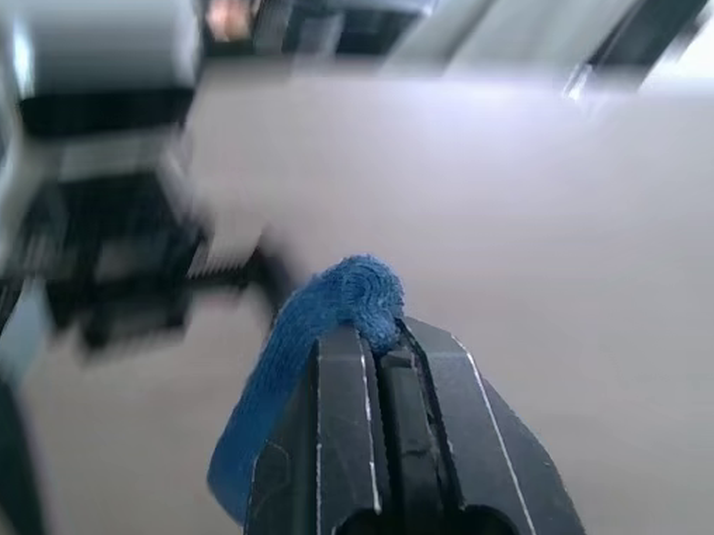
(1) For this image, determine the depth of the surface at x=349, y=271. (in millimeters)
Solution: 100 millimeters from the camera.
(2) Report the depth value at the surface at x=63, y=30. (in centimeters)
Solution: Somewhere near 12.4 centimeters.
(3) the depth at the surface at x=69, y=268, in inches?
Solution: About 6.3 inches from the camera.
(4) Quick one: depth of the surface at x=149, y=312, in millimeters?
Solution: That's 172 millimeters.
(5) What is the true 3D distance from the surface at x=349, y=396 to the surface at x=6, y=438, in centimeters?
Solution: Estimated: 11.5 centimeters.
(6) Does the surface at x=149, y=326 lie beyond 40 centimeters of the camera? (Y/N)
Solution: N.
